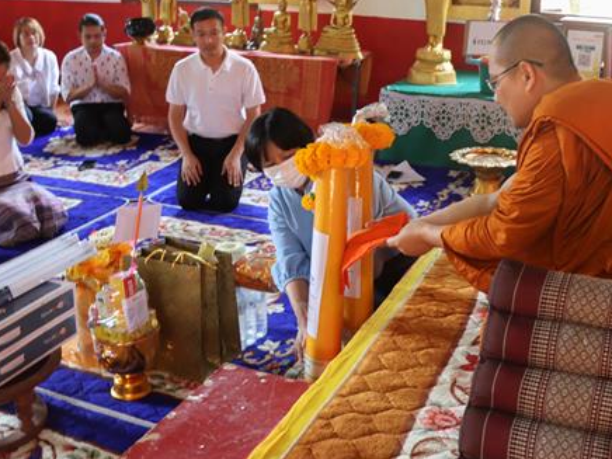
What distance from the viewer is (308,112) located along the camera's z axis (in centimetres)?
588

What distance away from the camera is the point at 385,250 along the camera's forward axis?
107 inches

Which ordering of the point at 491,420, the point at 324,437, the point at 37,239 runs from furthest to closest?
the point at 37,239 → the point at 324,437 → the point at 491,420

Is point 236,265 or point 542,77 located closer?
point 542,77

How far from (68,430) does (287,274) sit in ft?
2.70

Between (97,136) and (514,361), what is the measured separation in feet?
17.1

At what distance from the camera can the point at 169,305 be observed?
9.11 feet

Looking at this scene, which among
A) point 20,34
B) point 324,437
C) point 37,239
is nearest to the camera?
point 324,437

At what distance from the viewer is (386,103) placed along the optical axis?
5607 millimetres

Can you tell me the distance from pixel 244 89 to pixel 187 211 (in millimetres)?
780

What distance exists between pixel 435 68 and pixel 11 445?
4158mm

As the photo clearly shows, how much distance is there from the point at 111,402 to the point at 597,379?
1.83 metres

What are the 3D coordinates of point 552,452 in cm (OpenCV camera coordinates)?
(39, 35, 127)

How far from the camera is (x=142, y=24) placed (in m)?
6.31

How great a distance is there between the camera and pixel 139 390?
8.91 feet

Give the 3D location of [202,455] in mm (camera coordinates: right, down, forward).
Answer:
(-226, 497, 1812)

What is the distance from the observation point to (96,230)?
4.32 metres

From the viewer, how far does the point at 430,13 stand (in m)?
5.72

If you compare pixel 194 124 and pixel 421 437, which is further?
pixel 194 124

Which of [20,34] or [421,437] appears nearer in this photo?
[421,437]

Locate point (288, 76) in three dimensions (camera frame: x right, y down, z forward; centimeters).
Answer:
(-13, -111, 591)

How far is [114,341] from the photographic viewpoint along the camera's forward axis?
2.59 meters

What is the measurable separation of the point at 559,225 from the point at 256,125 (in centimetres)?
117
